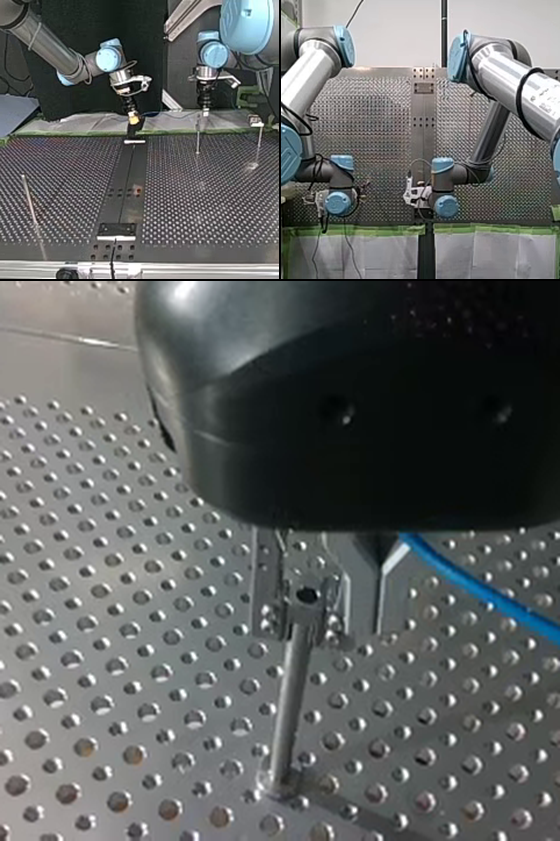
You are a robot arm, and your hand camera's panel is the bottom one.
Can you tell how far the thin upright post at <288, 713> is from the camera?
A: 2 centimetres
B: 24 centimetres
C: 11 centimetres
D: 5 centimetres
B

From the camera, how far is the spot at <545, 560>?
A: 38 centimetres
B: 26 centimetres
A

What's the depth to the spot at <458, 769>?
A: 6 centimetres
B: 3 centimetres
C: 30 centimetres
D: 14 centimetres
C

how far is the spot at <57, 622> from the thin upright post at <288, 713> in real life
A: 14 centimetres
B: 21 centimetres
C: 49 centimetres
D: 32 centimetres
A

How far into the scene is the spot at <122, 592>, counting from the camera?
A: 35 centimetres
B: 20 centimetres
A

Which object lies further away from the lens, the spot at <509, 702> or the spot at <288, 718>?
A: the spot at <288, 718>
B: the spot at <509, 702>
B

